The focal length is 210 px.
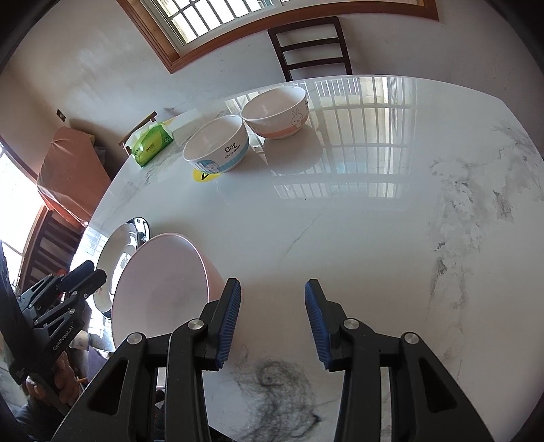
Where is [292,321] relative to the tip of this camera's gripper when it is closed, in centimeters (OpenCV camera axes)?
(1.9, 5.0, 5.7)

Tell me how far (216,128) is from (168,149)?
10.67 inches

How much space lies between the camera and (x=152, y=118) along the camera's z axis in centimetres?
122.0

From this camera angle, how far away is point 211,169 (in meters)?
0.300

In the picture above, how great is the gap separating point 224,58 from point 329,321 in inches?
50.55

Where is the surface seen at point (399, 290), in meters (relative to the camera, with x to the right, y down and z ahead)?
(0.118, 0.054, 0.162)

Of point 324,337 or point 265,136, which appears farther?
point 265,136

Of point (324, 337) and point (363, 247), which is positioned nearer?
point (324, 337)

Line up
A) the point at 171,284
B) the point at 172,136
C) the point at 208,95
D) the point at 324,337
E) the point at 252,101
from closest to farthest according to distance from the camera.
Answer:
the point at 324,337 < the point at 171,284 < the point at 252,101 < the point at 172,136 < the point at 208,95

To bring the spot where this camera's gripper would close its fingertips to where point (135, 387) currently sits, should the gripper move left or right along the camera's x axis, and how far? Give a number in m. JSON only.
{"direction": "left", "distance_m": 0.046}

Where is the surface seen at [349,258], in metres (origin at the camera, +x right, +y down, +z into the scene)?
(0.077, 0.027, 0.196)

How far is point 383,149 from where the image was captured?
0.796 feet

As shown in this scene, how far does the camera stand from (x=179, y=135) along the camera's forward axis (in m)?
0.532

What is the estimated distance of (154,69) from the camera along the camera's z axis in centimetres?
90.4

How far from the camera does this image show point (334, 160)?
0.867 feet

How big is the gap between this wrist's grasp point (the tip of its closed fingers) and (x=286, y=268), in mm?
88

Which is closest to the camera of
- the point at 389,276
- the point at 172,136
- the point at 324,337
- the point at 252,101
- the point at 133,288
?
the point at 324,337

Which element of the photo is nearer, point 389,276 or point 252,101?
point 389,276

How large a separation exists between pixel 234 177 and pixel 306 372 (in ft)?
0.937

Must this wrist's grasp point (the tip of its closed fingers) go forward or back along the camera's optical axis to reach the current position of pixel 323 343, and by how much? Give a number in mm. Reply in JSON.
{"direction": "back", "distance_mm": 56}

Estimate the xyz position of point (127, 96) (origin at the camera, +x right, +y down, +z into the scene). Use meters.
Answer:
(-1.149, -1.079, 1.105)

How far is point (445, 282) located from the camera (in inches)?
5.65

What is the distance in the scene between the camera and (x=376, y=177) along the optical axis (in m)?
0.227

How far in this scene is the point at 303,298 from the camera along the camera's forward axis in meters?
0.194

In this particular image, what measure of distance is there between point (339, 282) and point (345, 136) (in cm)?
21.7

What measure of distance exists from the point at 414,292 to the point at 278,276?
14.0 centimetres

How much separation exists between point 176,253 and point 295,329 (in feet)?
0.464
